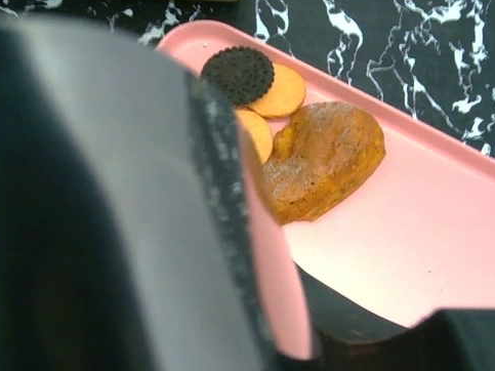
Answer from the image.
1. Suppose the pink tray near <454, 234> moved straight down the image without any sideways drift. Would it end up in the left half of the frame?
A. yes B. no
B
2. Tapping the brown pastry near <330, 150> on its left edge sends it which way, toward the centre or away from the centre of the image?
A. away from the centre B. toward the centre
A
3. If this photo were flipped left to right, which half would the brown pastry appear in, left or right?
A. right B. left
B
